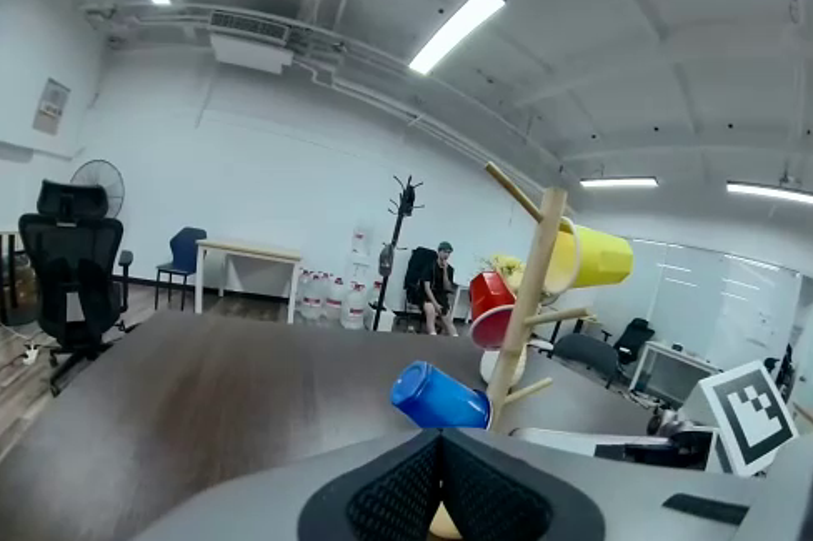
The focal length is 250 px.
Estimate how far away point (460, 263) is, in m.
4.091
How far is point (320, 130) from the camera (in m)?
2.603
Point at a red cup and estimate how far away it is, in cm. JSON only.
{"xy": [490, 297], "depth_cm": 26.7}
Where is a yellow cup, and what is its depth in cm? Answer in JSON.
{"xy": [587, 258], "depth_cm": 19.2}
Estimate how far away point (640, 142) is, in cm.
270.9
